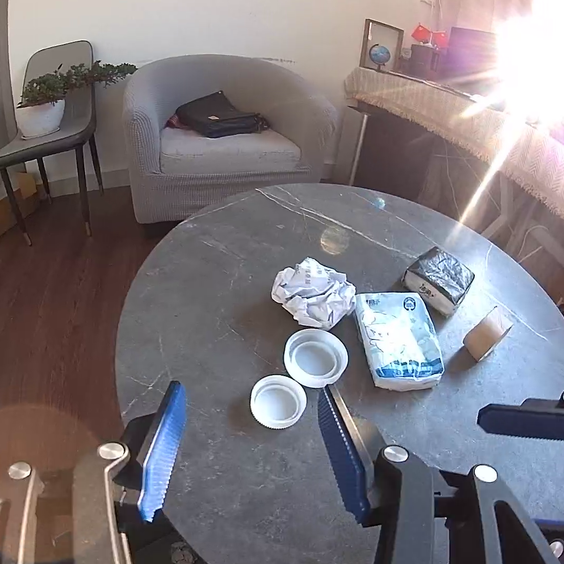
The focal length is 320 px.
Q1. Would a 4 in slot accommodate the round translucent white plastic lid at (316,359) widthwise?
Options: No | Yes
A1. Yes

